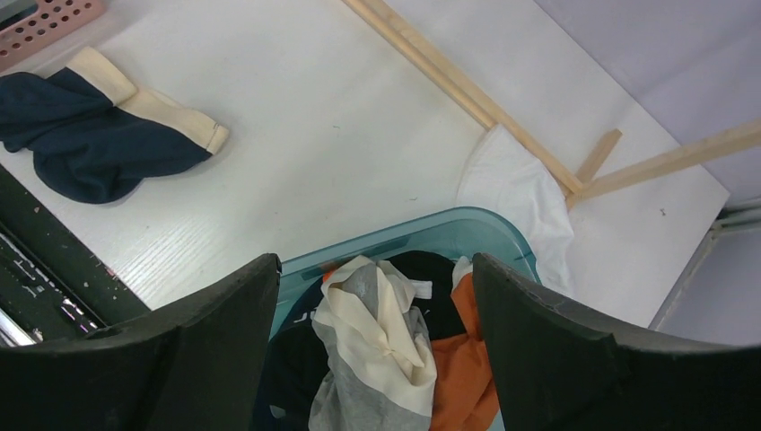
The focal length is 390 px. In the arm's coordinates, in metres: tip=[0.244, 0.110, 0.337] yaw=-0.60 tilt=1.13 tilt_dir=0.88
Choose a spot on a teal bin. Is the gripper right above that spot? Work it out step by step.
Teal bin: pixel (466, 231)
Where the gripper would land: (329, 290)
Offset right in the picture ≈ 0.157 m
Offset up in the picture ≈ 0.070 m
Picture right, in the arm's axes = (cos(yaw), sin(yaw)) = (cos(-0.60), sin(-0.60)) = (0.825, -0.565)
Picture up, in the arm's axes = (-sin(yaw), cos(yaw)) = (0.565, 0.825)
Move = offset right · picture right + offset up · picture up = 0.157 · (0.825, -0.565) + 0.070 · (0.565, 0.825) = (0.169, -0.031) m
Goal = tip + move = (0.244, 0.110) + (0.169, -0.031) = (0.413, 0.079) m
Distance to move = √(0.169² + (-0.031)²) = 0.172 m
Lined up (within 0.02 m)? 0.172 ≥ 0.02, so no
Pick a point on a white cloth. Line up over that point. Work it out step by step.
White cloth: pixel (508, 184)
Where the gripper would land: (329, 290)
Offset right in the picture ≈ 0.235 m
Offset up in the picture ≈ 0.142 m
Picture right, in the arm's axes = (cos(yaw), sin(yaw)) = (cos(-0.60), sin(-0.60)) = (0.825, -0.565)
Picture up, in the arm's axes = (-sin(yaw), cos(yaw)) = (0.565, 0.825)
Move = offset right · picture right + offset up · picture up = 0.235 · (0.825, -0.565) + 0.142 · (0.565, 0.825) = (0.274, -0.016) m
Goal = tip + move = (0.244, 0.110) + (0.274, -0.016) = (0.518, 0.094) m
Distance to move = √(0.274² + (-0.016)²) = 0.274 m
Already lined up (within 0.02 m)? 0.274 ≥ 0.02, so no
